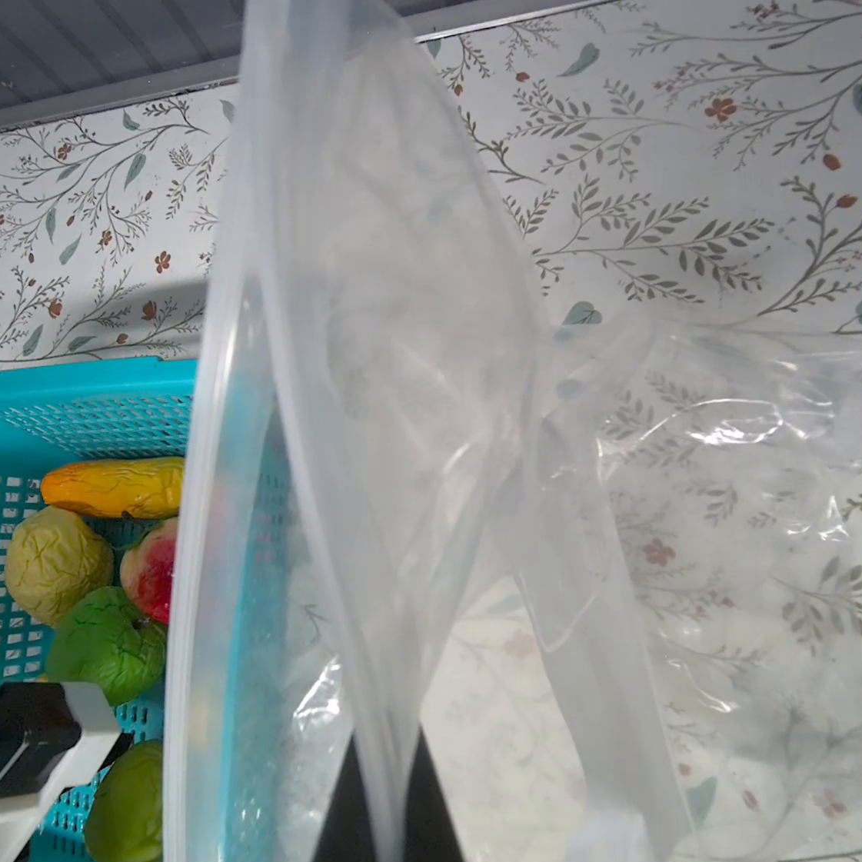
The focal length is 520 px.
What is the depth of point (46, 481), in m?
0.376
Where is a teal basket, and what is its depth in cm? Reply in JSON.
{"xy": [4, 427], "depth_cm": 35.7}
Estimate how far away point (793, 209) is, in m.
0.288
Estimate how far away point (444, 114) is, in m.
0.346
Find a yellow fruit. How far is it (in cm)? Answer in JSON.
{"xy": [111, 488], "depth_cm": 35.6}
